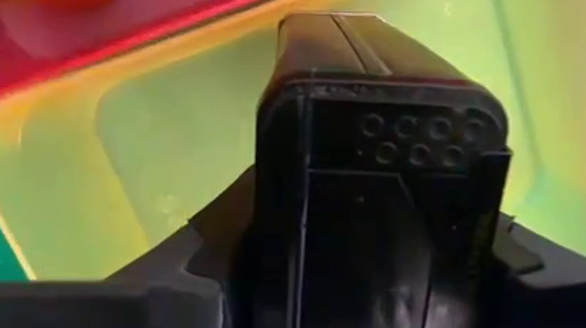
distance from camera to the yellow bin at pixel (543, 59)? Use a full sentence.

From the lens, the yellow bin at pixel (543, 59) is about 0.172 m away.

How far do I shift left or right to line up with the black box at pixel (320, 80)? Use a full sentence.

Measured left/right from the fingertips, the black box at pixel (320, 80) sits 0.006 m to the left.

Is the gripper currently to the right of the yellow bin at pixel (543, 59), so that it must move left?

No

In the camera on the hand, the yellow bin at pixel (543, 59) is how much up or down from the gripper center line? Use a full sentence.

In the wrist view, the vertical jog that puts the tool tip in line with the yellow bin at pixel (543, 59) is 0.012 m up.

